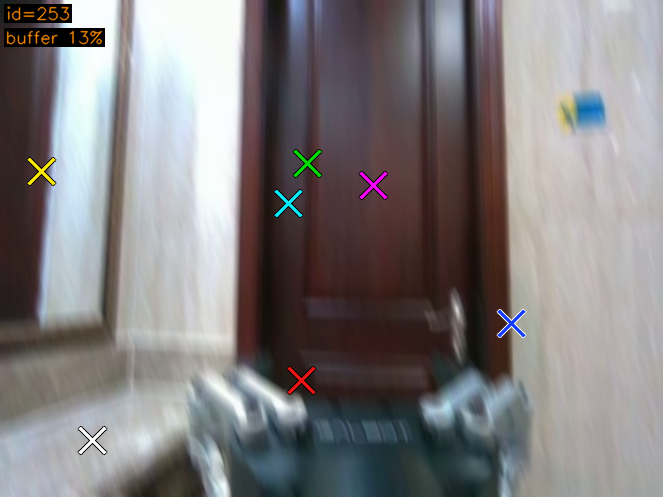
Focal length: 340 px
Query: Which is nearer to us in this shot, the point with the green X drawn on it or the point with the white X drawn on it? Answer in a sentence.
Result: That would be the point with the white X drawn on it.
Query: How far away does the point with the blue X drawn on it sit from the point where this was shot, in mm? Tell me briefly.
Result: Approximately 990 mm.
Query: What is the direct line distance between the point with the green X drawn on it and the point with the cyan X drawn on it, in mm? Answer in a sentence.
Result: It comes to 128 mm.
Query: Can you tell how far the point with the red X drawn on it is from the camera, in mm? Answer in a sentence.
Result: I'd say 1159 mm.
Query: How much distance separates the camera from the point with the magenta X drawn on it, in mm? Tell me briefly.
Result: Roughly 1182 mm.
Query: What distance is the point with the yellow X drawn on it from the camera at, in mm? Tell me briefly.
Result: Estimated at 1179 mm.
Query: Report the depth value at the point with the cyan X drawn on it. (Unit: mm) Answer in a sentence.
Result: It's about 1216 mm away.
